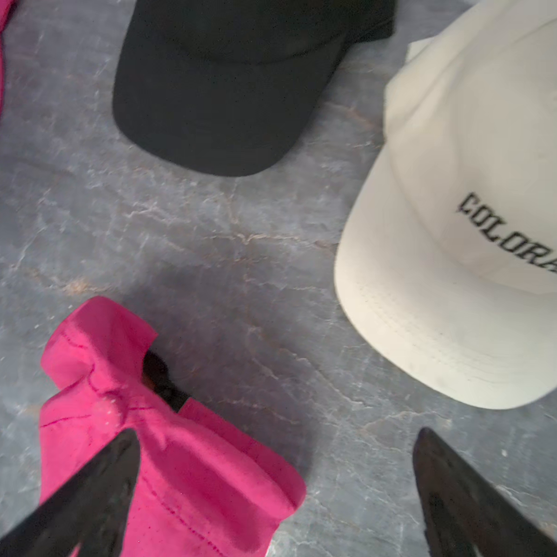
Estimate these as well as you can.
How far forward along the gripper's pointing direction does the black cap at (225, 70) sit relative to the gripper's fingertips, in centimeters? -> 21.0 centimeters
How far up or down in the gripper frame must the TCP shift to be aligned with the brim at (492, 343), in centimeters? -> down: 3.9 centimeters
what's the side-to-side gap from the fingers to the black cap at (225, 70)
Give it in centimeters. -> left: 3.8 centimeters
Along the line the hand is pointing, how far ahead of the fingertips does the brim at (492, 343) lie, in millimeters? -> 97 millimeters
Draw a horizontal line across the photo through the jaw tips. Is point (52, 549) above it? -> no
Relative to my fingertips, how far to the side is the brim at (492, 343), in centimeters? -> right: 13.8 centimeters
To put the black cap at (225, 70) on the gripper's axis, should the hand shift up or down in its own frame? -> up
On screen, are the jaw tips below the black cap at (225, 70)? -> yes
